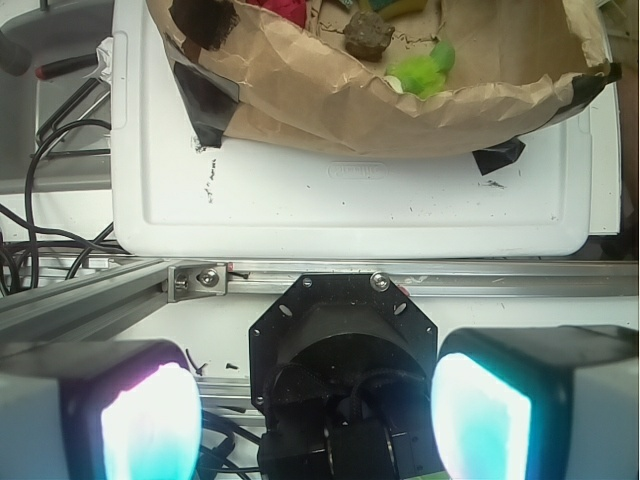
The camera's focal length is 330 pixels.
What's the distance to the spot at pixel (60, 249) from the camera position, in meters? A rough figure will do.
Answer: Approximately 0.29 m
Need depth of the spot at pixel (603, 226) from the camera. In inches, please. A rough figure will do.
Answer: Approximately 10 in
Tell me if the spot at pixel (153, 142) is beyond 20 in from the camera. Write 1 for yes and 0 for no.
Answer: 0
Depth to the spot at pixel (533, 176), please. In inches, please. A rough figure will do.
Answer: Approximately 10 in
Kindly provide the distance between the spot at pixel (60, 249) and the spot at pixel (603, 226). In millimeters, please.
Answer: Approximately 477 mm
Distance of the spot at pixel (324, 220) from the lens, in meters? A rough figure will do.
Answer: Approximately 0.27 m
